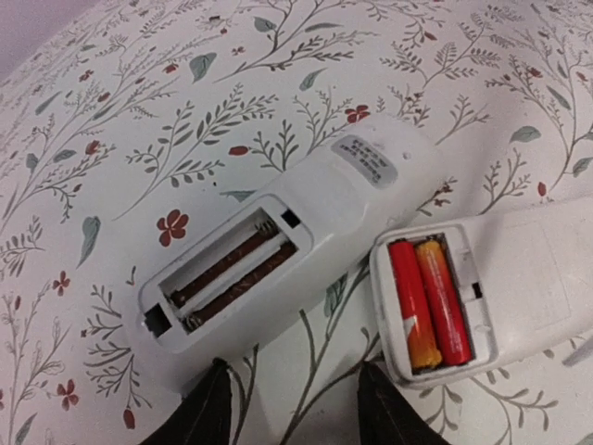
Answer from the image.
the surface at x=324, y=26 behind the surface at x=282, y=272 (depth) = 3.8in.
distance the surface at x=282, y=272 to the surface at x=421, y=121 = 4.1in.
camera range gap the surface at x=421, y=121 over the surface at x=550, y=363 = 2.4in.
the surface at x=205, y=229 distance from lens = 5.1in.
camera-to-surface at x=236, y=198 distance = 5.3in.
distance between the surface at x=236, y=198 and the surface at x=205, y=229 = 0.7in.
